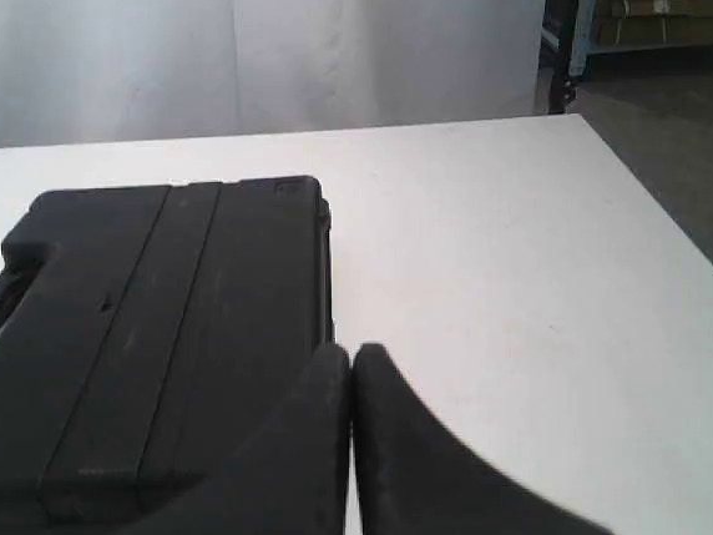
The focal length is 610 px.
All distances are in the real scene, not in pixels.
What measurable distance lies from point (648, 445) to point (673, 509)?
0.04 metres

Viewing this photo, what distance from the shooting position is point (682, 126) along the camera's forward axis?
94.10 inches

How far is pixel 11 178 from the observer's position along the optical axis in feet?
2.00

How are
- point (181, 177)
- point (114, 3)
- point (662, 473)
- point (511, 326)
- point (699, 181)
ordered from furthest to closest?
point (699, 181) → point (114, 3) → point (181, 177) → point (511, 326) → point (662, 473)

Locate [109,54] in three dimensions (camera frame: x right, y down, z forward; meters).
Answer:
(-0.321, -0.277, 0.789)

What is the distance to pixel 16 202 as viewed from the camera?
0.57 m

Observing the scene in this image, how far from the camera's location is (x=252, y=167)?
0.61 metres

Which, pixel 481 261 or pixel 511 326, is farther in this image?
pixel 481 261

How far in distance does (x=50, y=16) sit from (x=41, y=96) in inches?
4.23

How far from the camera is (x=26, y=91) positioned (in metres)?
0.81

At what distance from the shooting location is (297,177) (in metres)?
0.47

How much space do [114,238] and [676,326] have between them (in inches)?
14.57

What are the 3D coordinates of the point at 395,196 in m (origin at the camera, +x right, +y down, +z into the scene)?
(0.036, -0.065, 0.557)

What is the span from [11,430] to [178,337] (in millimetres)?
85

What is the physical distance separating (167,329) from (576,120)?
529 mm

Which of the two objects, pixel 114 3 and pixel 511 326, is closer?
pixel 511 326

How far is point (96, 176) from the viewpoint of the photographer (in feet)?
2.00

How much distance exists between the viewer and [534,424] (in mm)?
345

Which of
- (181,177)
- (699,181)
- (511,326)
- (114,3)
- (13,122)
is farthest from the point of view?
(699,181)

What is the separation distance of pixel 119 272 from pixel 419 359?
0.632 ft

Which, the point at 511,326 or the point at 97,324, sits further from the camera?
the point at 511,326

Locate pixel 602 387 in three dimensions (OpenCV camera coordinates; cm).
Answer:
(14.3, 6.9, 36.5)

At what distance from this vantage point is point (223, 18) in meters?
0.76
